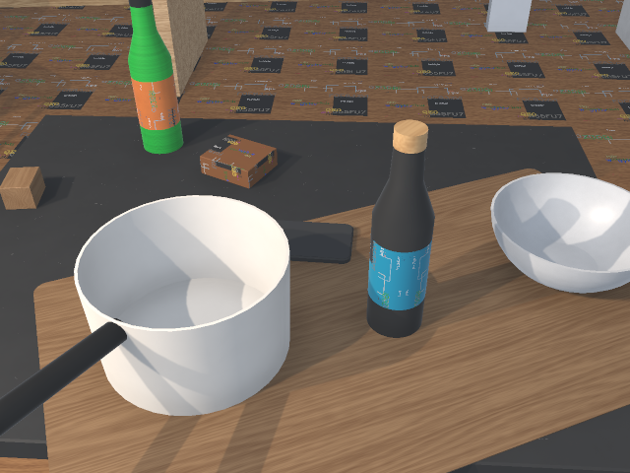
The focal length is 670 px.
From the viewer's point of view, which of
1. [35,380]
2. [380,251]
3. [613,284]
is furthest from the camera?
[613,284]

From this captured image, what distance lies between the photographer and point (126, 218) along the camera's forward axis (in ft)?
2.275

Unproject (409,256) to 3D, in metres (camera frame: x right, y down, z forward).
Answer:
(0.089, 0.019, 0.641)

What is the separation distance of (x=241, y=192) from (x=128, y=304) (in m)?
0.253

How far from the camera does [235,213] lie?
28.17 inches

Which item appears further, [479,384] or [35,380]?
[479,384]

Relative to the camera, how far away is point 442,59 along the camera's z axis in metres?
2.815

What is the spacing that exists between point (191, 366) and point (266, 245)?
17.0 centimetres

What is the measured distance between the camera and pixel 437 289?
767mm

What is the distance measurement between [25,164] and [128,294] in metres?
0.379

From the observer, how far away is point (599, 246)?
31.94 inches

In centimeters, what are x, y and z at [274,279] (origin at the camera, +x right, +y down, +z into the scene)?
(-4.4, 4.6, 72.5)

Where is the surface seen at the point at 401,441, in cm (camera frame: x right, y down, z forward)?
(7.7, 18.4, 60.7)

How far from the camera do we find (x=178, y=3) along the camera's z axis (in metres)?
2.485

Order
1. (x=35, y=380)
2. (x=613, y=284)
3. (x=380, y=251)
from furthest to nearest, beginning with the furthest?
(x=613, y=284), (x=380, y=251), (x=35, y=380)

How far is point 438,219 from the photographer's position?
87.3 cm

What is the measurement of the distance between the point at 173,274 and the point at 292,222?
6.75 inches

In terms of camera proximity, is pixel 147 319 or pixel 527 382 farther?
pixel 147 319

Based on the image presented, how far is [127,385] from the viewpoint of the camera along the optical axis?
0.625 metres

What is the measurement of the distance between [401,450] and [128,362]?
0.254 metres

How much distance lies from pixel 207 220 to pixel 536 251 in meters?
0.394

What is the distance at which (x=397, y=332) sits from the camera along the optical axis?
703 millimetres

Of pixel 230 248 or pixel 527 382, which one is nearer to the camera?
pixel 527 382
